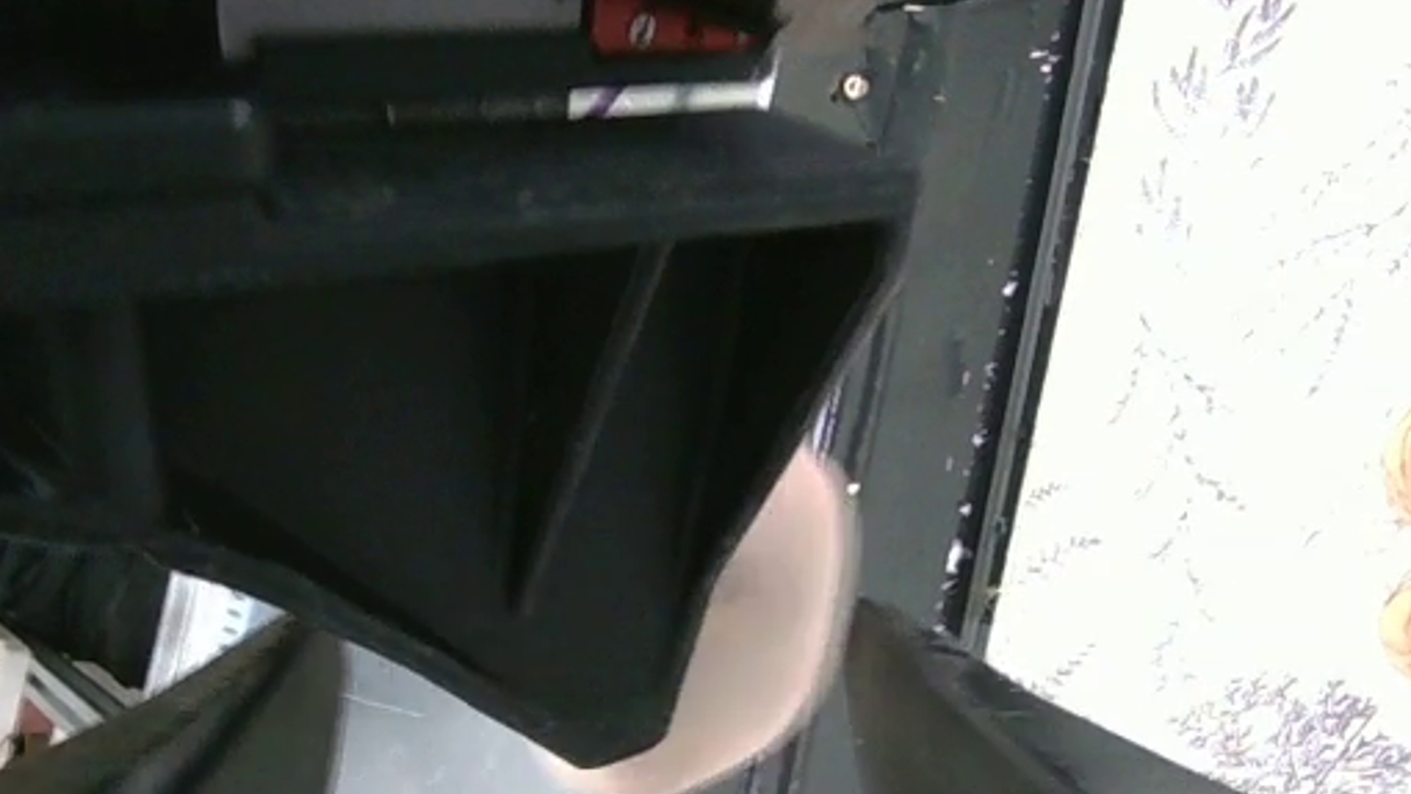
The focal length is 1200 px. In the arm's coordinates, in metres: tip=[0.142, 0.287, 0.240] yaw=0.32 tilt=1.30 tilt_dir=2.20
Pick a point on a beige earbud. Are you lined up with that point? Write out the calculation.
Beige earbud: at (764, 657)
Spot straight below the gripper: (1290, 731)
Error right in the picture ≈ 0.020 m (measured parallel to the ground, though from here the point appears left of the landing spot)
Error up in the picture ≈ -0.004 m
Picture right, in the arm's axes = (cos(yaw), sin(yaw)) = (cos(0.32), sin(0.32)) = (0.949, 0.315)
Picture up, in the arm's axes = (-sin(yaw), cos(yaw)) = (-0.315, 0.949)
Move = error right × picture right + error up × picture up = 0.020 × (0.949, 0.315) + (-0.004) × (-0.315, 0.949) = (0.020, 0.003) m
New position = tip + move = (0.142, 0.287) + (0.020, 0.003) = (0.162, 0.290) m
Length of the move = √(0.020² + 0.003²) = 0.02022 m
Lined up (within 0.02 m)? 0.02022 ≥ 0.02, so no
